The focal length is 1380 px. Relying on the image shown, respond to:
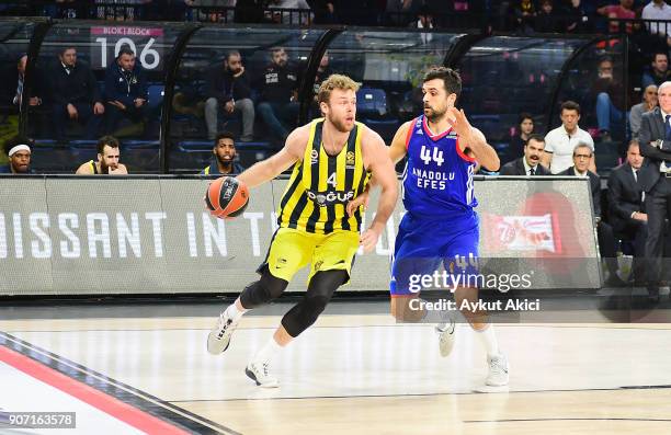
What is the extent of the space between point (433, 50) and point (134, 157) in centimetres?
389

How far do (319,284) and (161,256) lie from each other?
4870mm

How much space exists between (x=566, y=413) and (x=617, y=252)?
7.55m

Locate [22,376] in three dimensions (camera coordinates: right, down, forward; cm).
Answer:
(-214, 109, 945)

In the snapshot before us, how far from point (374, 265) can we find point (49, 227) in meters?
3.38

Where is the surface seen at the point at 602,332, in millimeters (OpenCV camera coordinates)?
(2417, 1042, 12516)

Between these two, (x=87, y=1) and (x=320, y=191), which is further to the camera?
(x=87, y=1)

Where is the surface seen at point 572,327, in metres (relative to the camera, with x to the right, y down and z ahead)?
(2.22, 1.02, 12.91)

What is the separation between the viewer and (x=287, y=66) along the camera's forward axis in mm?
16797

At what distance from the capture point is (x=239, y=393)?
912 centimetres

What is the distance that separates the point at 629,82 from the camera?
20.4 meters

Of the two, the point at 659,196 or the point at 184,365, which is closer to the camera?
the point at 184,365

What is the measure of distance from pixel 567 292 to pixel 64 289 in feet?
17.6

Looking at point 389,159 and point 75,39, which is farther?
point 75,39

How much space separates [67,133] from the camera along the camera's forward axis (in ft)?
53.1

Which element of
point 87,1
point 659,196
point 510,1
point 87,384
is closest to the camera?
point 87,384

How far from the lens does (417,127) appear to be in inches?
400

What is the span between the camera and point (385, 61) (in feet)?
55.7

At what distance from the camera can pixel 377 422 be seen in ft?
26.8

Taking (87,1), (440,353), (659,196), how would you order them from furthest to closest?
(87,1) → (659,196) → (440,353)

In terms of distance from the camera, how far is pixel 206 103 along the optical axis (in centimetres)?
1656

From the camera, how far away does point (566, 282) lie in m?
15.1

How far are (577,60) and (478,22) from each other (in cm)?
289
